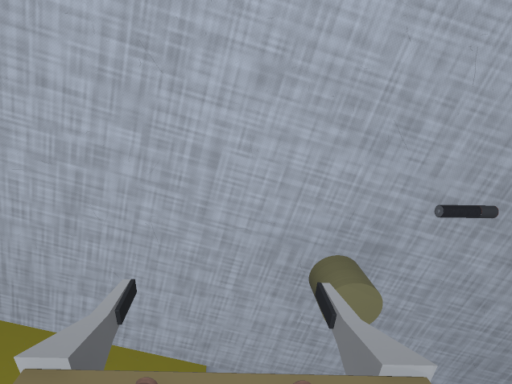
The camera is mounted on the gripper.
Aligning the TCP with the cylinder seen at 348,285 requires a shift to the right.
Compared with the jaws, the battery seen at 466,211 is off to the right.
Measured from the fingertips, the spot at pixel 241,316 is 190 mm away.
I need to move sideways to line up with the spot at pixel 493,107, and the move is 194 mm right.
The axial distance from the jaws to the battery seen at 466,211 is 119 mm.
